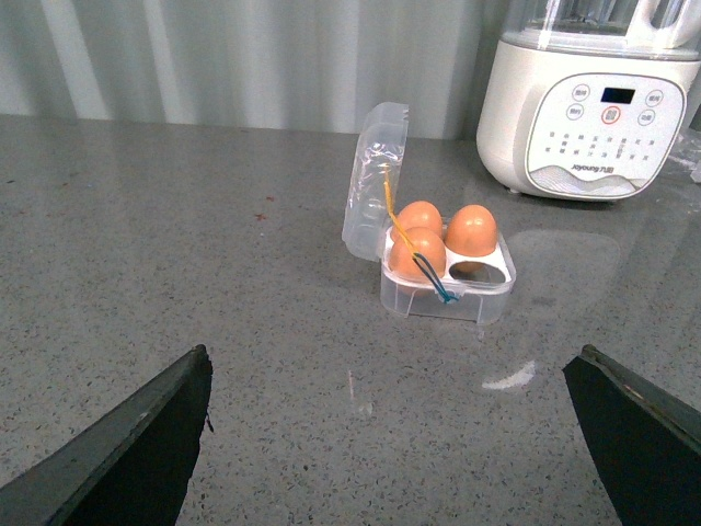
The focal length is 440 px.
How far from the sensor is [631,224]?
493mm

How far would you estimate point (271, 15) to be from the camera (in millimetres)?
662

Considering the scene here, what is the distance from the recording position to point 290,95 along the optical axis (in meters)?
0.722

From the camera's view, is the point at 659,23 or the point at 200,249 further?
the point at 659,23

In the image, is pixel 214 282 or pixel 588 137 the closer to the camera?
pixel 214 282

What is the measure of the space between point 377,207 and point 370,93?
1.576ft

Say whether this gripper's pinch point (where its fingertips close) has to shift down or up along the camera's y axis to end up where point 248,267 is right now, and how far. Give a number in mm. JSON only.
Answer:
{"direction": "up", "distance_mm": 23}

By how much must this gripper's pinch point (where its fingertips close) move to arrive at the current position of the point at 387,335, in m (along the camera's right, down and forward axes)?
(0.018, 0.025, 0.211)

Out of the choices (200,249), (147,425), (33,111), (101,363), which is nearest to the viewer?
(147,425)

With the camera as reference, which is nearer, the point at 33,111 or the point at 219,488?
the point at 219,488

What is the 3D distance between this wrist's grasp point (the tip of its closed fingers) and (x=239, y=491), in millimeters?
153

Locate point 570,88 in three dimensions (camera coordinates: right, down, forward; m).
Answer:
(0.226, -0.186, 0.443)

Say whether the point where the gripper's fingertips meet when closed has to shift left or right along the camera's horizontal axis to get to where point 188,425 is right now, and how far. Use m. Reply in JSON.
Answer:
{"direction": "left", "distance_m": 0.041}

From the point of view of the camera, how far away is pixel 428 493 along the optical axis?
216mm

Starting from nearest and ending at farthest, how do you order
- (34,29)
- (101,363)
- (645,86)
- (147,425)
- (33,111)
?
1. (147,425)
2. (101,363)
3. (645,86)
4. (34,29)
5. (33,111)

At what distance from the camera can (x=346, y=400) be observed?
26.1 centimetres

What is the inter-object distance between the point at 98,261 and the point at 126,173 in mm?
213

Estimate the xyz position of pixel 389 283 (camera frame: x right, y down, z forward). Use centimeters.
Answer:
(2.9, 1.0, 32.3)

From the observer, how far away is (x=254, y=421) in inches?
9.70

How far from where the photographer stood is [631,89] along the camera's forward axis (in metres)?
0.436

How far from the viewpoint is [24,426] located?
23.6cm

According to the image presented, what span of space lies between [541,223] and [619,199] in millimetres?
107

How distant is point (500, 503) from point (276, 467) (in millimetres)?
113

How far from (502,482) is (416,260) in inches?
5.76

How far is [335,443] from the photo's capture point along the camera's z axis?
0.776 ft

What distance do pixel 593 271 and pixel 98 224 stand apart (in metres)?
0.479

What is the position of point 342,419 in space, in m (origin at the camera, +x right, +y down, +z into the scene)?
(-0.004, 0.085, 0.250)
